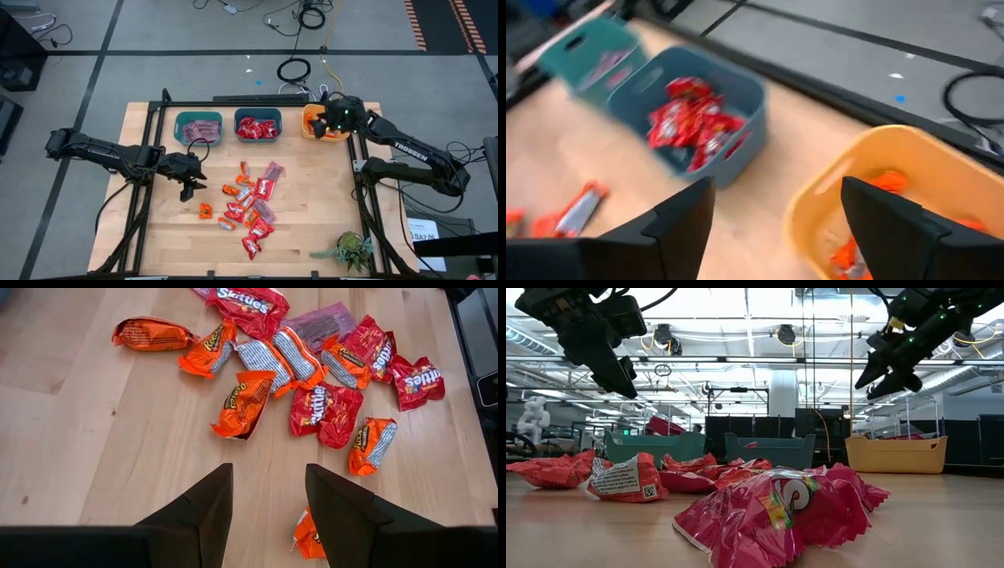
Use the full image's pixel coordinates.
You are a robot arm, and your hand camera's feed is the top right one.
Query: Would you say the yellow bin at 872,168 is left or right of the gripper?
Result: right
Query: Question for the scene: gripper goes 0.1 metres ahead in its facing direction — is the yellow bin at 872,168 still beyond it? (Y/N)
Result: Y
